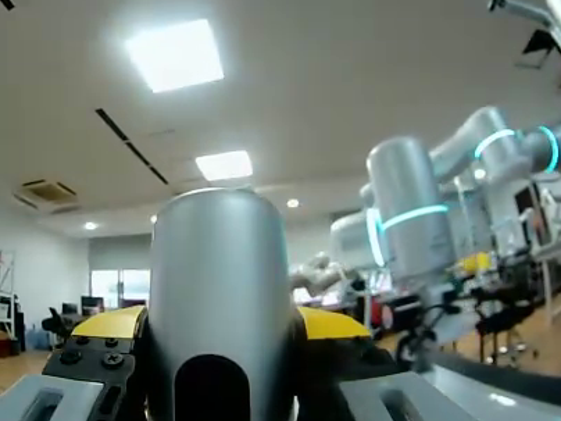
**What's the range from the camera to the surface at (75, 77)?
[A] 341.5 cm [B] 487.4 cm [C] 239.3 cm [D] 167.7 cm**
[D]

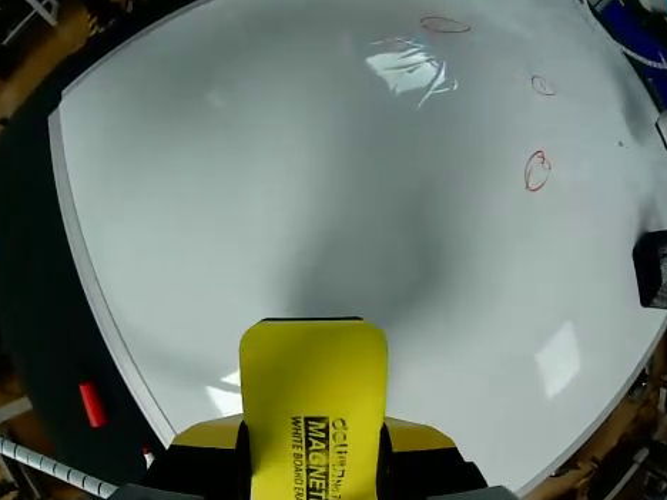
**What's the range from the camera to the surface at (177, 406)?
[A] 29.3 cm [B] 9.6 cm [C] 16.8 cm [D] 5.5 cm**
[C]

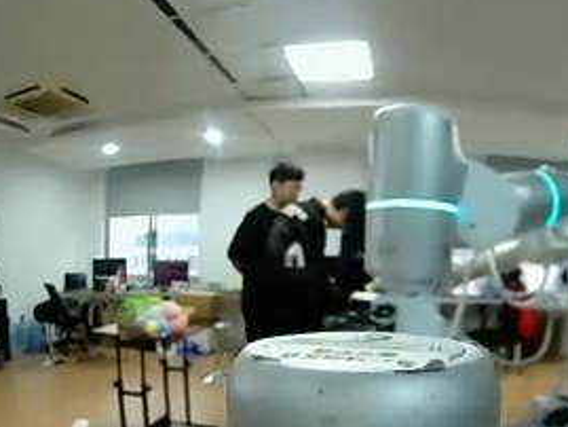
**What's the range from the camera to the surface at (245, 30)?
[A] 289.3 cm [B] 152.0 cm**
[A]

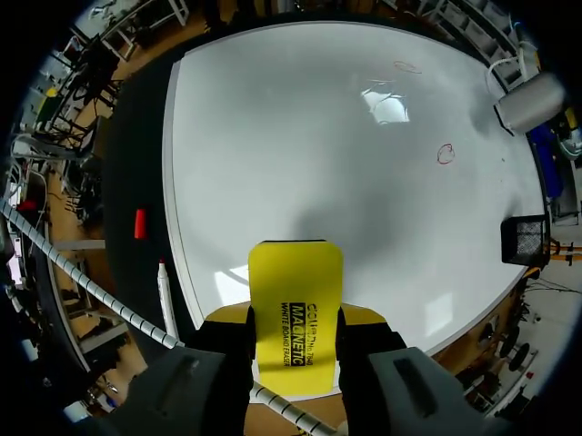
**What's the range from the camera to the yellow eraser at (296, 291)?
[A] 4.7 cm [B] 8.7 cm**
[B]

